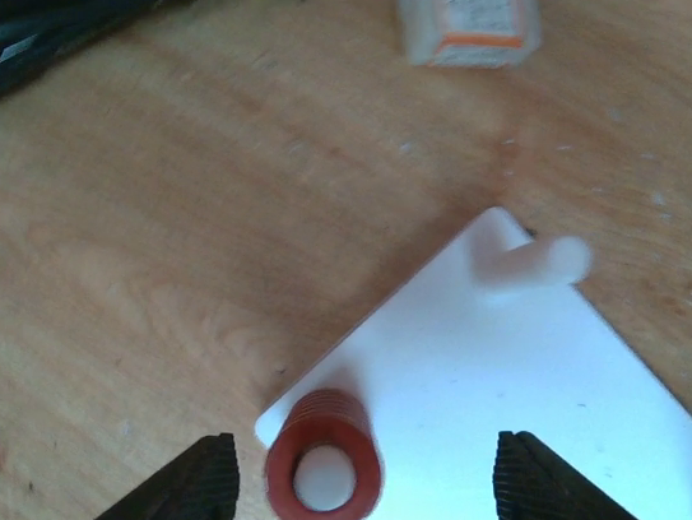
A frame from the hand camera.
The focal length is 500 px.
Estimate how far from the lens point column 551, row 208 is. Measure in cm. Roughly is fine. Point column 551, row 208 sits about 20 cm away.
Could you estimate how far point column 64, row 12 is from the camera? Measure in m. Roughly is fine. About 0.18 m.
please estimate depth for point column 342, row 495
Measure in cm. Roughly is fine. Somewhere near 11 cm.
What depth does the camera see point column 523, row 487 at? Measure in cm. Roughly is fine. Estimated at 8 cm.
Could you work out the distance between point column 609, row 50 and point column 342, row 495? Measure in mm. Approximately 201 mm.
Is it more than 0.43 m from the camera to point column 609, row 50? No.
